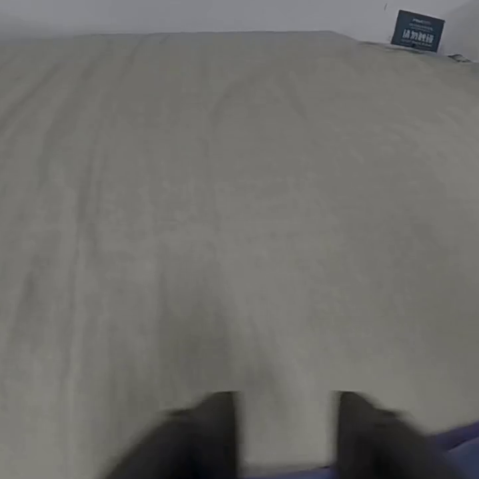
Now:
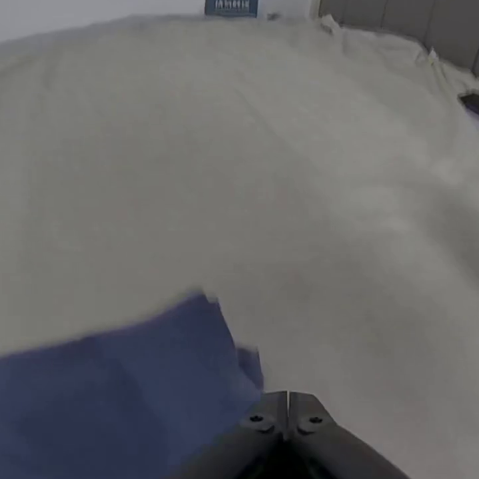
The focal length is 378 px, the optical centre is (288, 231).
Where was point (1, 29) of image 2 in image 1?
[193, 18]
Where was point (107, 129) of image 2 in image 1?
[400, 201]
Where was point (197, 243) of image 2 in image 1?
out of view
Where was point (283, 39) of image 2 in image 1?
out of view
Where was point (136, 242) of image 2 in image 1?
[469, 332]
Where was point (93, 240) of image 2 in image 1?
[439, 326]
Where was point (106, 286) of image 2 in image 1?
[460, 370]
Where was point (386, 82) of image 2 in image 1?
out of view
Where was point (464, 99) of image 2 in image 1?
out of view
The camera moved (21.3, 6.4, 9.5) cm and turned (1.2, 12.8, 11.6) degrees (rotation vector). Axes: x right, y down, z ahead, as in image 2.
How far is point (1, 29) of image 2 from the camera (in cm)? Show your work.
Match in image 1: (193, 18)
Lens distortion: too large to triangulate
Estimated depth ≈ 72.9 cm
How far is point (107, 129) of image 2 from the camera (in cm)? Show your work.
Match in image 1: (400, 201)
Lens distortion: too large to triangulate
Estimated depth ≈ 35.5 cm
